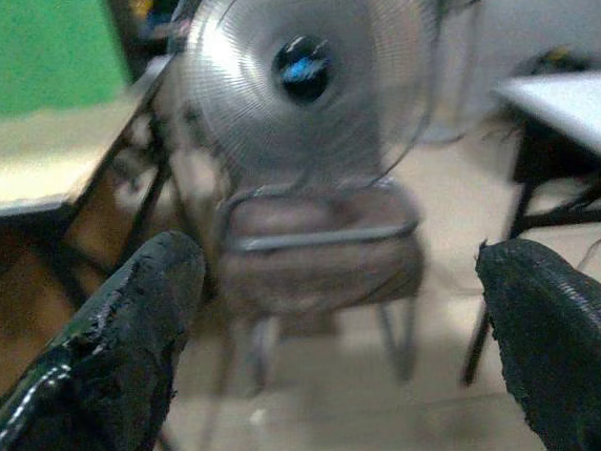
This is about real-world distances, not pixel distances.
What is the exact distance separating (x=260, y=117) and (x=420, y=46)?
0.27m

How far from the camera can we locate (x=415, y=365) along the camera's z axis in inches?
38.28

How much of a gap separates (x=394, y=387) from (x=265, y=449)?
305 millimetres

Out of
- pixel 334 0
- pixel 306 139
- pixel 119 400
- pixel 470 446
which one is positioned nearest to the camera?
pixel 119 400

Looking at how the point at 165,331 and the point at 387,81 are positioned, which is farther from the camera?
the point at 387,81

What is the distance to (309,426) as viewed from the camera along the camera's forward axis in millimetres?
882

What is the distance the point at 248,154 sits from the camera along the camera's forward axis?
0.74 meters

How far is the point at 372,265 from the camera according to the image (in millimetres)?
725

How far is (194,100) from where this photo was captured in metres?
0.69

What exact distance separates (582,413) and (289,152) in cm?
69.3

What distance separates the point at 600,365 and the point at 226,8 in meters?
0.68

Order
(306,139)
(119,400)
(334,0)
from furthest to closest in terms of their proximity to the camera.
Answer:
(306,139) > (334,0) > (119,400)

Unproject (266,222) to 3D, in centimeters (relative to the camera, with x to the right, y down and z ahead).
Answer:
(-6.1, -0.5, 76.9)

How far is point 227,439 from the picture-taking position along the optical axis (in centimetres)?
87.4

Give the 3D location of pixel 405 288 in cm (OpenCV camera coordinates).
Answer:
(18.6, 11.2, 74.6)

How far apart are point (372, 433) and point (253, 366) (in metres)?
0.32

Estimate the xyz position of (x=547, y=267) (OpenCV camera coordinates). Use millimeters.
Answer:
(45, 8, 76)

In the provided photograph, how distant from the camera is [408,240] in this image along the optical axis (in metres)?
0.74

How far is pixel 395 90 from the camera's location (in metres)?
0.65

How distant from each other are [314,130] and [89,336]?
66.5 centimetres

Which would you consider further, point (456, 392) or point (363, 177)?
point (456, 392)

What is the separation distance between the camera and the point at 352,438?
85.2 cm

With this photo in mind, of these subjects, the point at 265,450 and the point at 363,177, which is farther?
the point at 265,450
